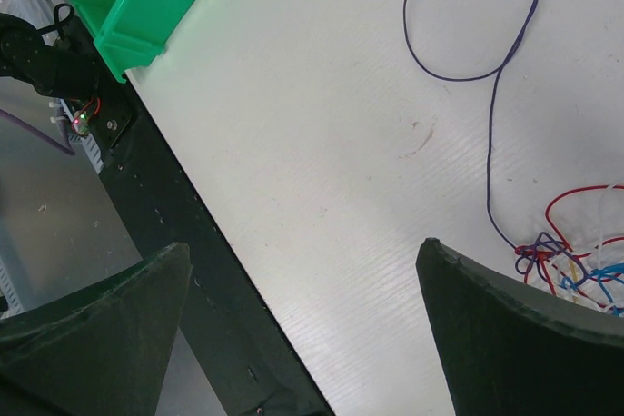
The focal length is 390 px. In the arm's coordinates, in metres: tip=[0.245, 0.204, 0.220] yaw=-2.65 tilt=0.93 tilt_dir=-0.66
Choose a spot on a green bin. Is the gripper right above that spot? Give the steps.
Green bin: at (131, 11)
Spot straight below the gripper: (424, 208)
Offset right in the picture ≈ -0.279 m
Offset up in the picture ≈ 0.197 m
Picture right, in the arm's axes = (cos(yaw), sin(yaw)) = (cos(-2.65), sin(-2.65)) = (-0.882, -0.472)
Picture up, in the arm's axes = (-sin(yaw), cos(yaw)) = (0.472, -0.882)
Move = offset right * picture right + offset up * picture up = -0.279 * (-0.882, -0.472) + 0.197 * (0.472, -0.882) = (0.339, -0.042) m
Target = tip + move = (0.245, 0.204) + (0.339, -0.042) = (0.584, 0.162) m
Length of the move = sqrt(0.339^2 + (-0.042)^2) = 0.342 m
Lined up (within 0.02 m)? 0.342 >= 0.02, so no
